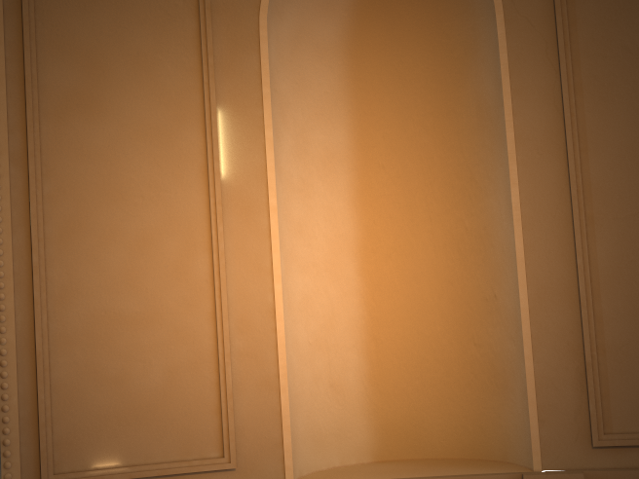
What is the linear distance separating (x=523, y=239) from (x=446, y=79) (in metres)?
0.85

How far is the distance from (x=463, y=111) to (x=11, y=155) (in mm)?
1839

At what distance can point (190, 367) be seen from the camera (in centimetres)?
318

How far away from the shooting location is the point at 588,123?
11.0 feet

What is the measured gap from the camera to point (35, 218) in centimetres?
305

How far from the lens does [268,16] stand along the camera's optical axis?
348 centimetres

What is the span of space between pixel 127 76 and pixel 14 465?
147cm

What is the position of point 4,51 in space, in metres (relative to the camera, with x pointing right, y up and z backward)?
(-1.13, 0.68, -3.10)

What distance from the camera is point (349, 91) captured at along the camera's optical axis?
3868 mm

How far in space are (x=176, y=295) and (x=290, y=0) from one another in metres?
1.36

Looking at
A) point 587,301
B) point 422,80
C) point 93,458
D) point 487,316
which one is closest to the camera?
point 93,458

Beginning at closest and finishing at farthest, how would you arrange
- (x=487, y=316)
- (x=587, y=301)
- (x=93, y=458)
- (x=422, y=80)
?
1. (x=93, y=458)
2. (x=587, y=301)
3. (x=487, y=316)
4. (x=422, y=80)

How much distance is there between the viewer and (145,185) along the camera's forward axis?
3.23 metres

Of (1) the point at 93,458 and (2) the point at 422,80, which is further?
(2) the point at 422,80

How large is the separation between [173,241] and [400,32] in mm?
1449

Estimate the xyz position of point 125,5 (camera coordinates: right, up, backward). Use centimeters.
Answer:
(-74, 89, -329)

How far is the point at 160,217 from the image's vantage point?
323cm

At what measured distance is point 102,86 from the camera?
3.22 m

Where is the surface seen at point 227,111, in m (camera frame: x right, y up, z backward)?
(-0.36, 0.49, -3.34)

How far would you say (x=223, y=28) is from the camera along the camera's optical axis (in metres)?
3.38

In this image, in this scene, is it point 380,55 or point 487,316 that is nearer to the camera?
point 487,316

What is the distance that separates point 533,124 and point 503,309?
2.41 feet
